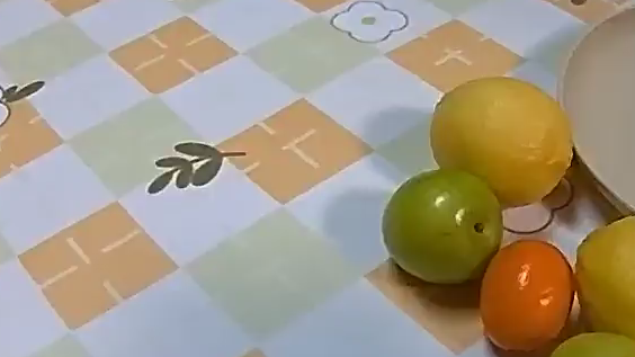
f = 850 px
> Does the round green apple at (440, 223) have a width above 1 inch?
yes
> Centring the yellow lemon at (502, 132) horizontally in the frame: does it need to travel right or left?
left
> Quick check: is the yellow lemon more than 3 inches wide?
no
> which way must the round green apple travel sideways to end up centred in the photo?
left
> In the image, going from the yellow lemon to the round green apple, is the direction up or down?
down
